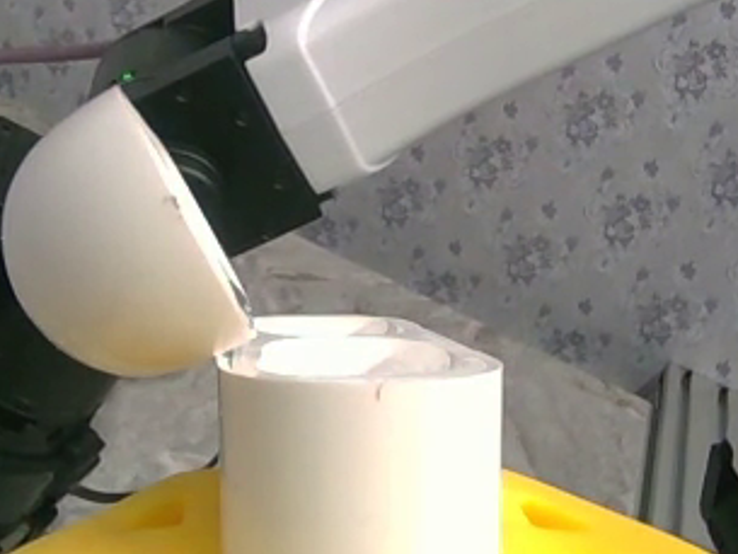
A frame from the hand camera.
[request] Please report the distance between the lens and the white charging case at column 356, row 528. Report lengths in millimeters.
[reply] Approx. 64 millimeters
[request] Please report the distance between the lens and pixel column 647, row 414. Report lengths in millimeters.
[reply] Approx. 710 millimeters
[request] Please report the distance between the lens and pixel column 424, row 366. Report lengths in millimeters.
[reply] Approx. 73 millimeters
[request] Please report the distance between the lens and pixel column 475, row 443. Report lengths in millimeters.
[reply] Approx. 68 millimeters
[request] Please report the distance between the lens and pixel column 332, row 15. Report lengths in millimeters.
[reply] Approx. 256 millimeters
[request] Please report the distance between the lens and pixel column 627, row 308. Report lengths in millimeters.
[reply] Approx. 777 millimeters
